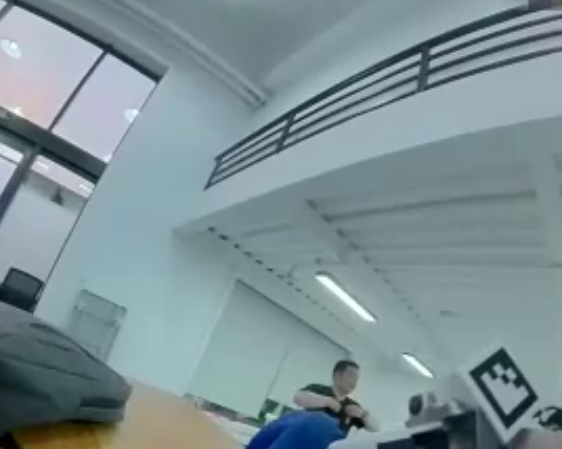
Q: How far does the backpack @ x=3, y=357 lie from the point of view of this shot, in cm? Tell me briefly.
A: From the lens, the backpack @ x=3, y=357 is about 24.0 cm away.
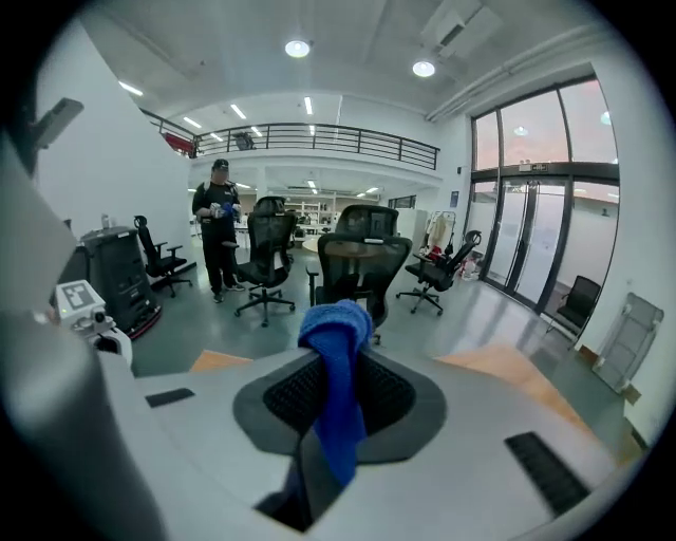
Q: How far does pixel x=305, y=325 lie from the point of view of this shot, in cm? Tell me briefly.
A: From the lens, pixel x=305, y=325 is about 10.3 cm away.
